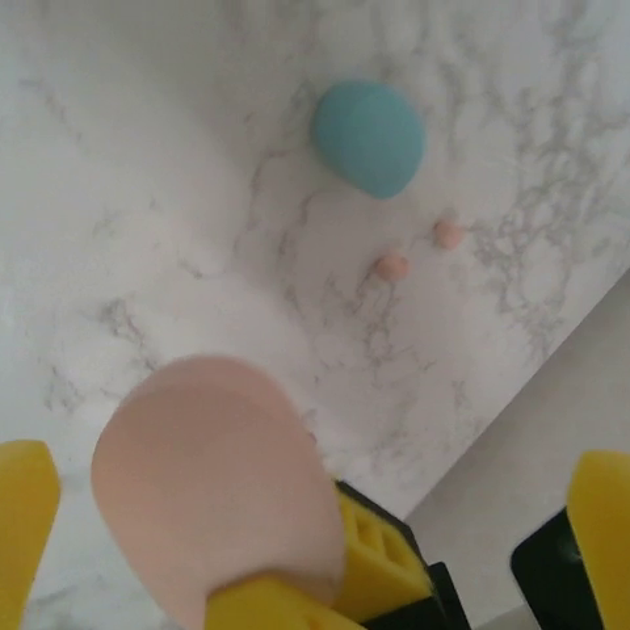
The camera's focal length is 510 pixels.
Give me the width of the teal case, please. 4.1 cm
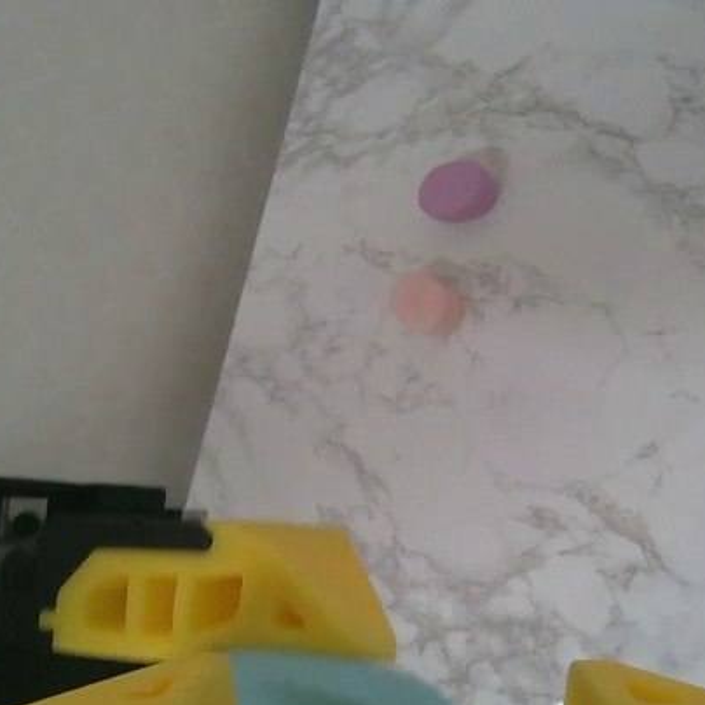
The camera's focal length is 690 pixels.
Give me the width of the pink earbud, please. 6.2 cm
